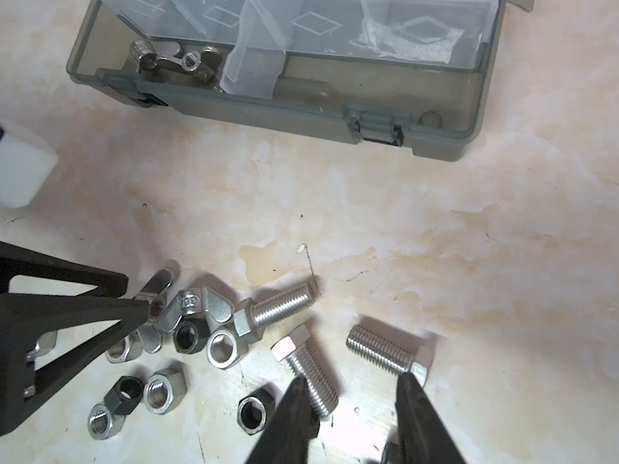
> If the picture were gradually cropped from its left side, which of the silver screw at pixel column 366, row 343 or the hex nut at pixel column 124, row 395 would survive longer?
The silver screw.
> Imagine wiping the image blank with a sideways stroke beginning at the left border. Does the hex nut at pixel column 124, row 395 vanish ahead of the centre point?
Yes.
